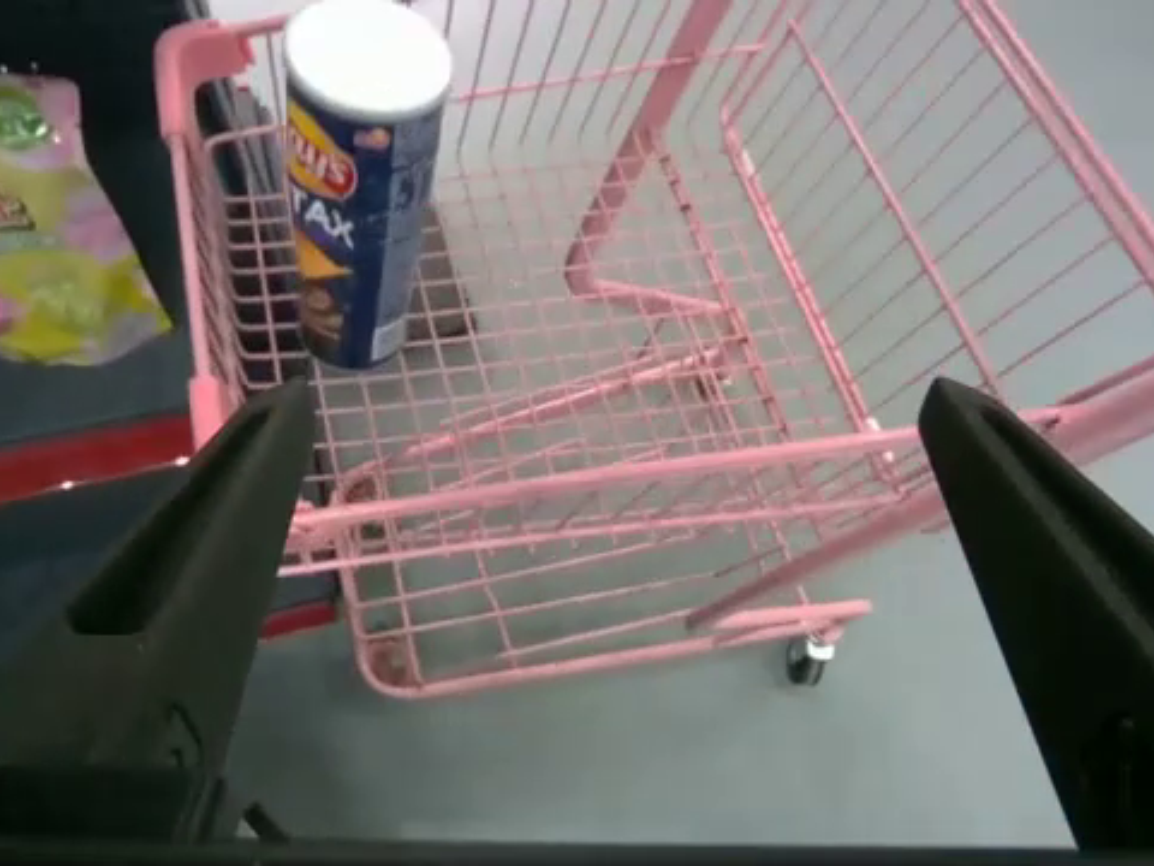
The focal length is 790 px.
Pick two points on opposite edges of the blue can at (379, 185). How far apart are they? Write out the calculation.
Actual size: about 6.7 cm
Opposite edges: (289, 185), (431, 185)
Apparent size = 431 - 289 = 142 px
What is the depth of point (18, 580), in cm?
89.7
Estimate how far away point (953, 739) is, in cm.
102.8
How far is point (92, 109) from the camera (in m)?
0.650
